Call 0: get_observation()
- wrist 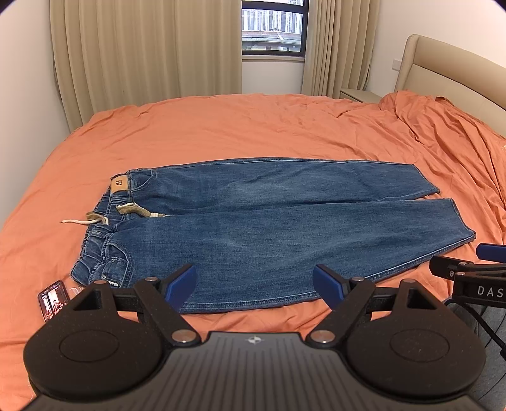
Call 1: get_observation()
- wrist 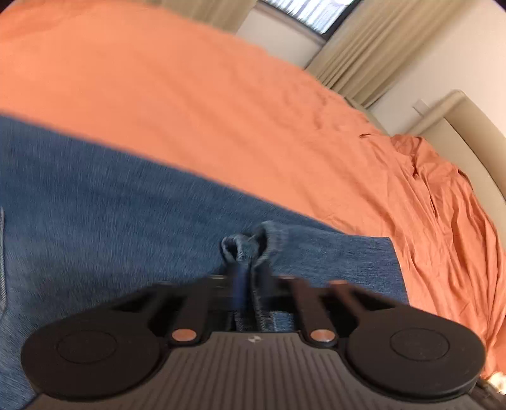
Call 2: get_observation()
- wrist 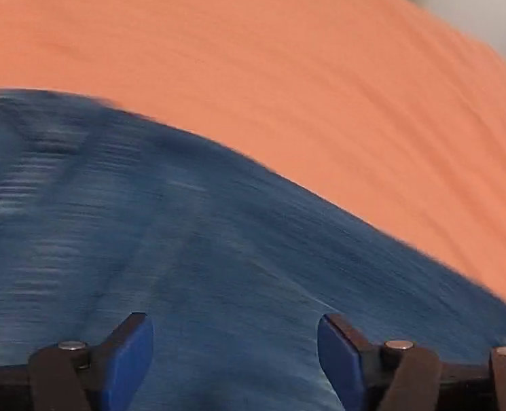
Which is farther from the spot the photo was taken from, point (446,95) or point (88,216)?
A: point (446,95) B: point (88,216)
A: point (446,95)
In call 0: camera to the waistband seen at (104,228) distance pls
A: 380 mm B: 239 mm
A: 380 mm
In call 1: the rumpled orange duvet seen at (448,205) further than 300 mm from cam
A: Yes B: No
A: Yes
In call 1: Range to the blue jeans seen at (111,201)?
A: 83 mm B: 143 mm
B: 143 mm
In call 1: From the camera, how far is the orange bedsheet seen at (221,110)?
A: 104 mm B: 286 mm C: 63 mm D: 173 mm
B: 286 mm
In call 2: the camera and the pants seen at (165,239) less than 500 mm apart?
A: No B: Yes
B: Yes
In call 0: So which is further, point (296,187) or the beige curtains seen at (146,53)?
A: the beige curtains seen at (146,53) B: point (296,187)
A: the beige curtains seen at (146,53)
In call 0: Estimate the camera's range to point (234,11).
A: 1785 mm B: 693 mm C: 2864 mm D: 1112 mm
D: 1112 mm
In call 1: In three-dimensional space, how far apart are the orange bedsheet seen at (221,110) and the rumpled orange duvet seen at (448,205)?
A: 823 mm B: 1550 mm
A: 823 mm
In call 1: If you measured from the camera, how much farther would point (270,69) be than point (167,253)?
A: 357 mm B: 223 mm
A: 357 mm
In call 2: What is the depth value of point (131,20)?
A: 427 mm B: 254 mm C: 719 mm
A: 427 mm
